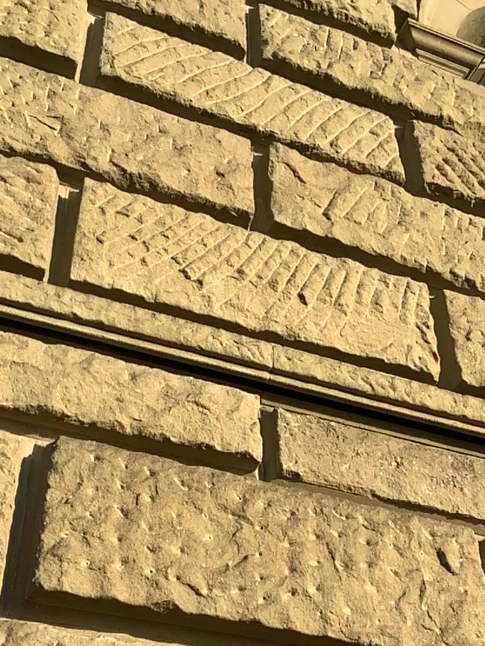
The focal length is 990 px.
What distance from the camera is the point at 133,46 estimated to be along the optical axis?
12.3 ft

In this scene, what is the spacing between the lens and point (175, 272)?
10.0ft

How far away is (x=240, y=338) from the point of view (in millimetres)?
2984

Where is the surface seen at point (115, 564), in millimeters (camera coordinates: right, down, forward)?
(-299, 568, 2293)

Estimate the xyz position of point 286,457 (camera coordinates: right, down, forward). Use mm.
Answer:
(127, 387, 2810)

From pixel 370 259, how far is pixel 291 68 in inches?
41.8

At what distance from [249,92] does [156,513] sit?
2013 millimetres

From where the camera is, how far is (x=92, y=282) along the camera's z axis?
291 cm

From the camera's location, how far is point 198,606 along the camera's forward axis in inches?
91.2

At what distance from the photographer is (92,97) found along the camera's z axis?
3475 mm

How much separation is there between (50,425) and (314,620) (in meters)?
0.83

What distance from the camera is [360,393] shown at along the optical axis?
304 centimetres

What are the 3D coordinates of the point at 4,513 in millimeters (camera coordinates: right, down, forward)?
(-559, 448, 2301)

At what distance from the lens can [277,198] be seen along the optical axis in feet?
11.5

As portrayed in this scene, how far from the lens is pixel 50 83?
3.44 metres
